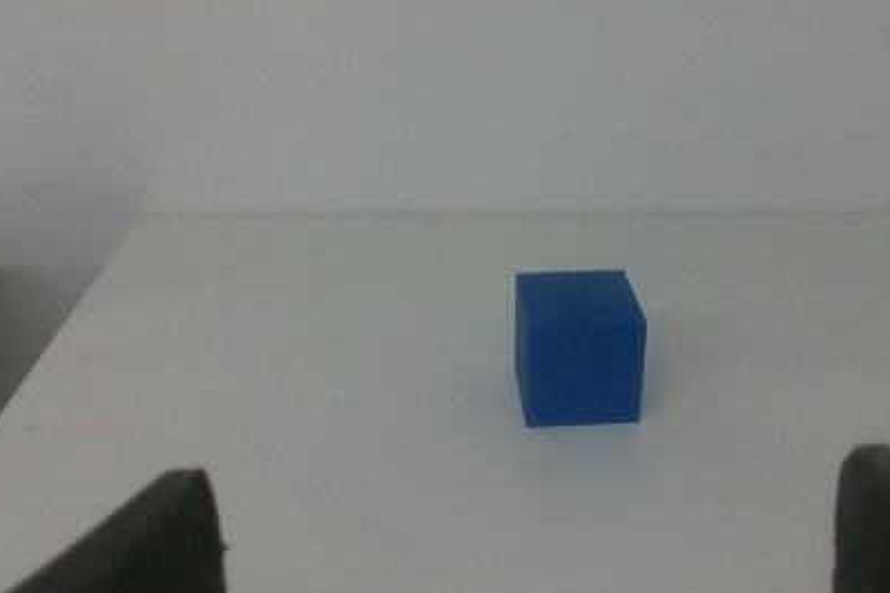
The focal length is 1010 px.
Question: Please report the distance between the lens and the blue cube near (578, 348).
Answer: The blue cube near (578, 348) lies at roughly 41.6 cm from the camera.

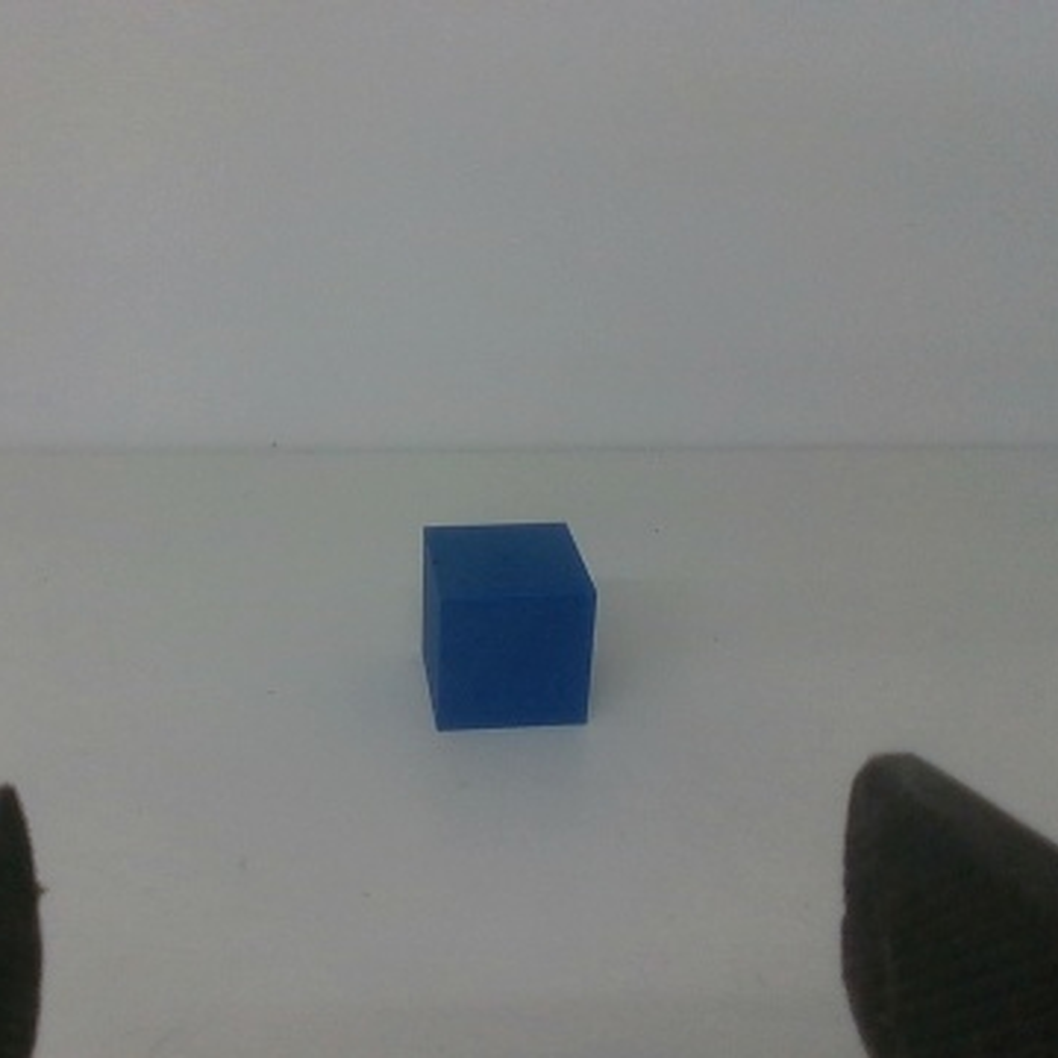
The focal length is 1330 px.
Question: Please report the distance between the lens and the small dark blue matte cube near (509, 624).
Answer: The small dark blue matte cube near (509, 624) lies at roughly 41.6 cm from the camera.

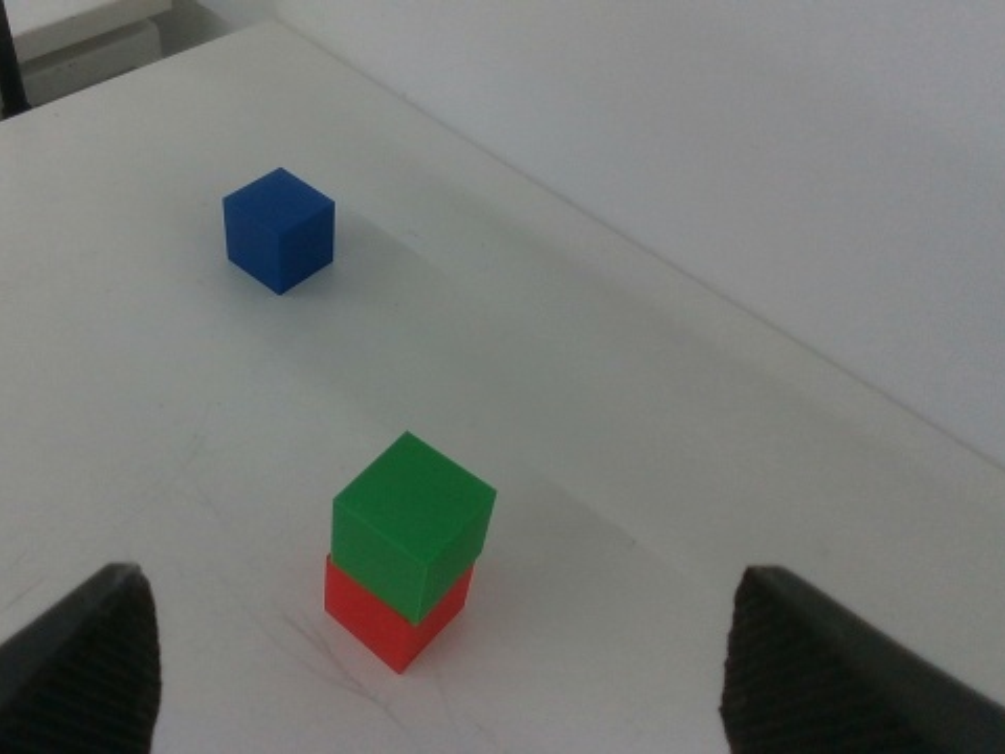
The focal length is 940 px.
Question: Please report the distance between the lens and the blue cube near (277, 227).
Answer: The blue cube near (277, 227) lies at roughly 57.3 cm from the camera.

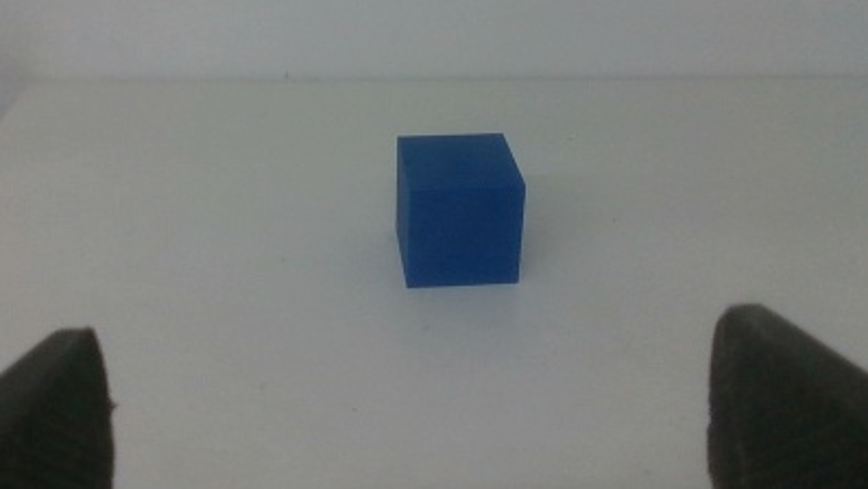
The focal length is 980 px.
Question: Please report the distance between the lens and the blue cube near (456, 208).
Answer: The blue cube near (456, 208) lies at roughly 41.5 cm from the camera.

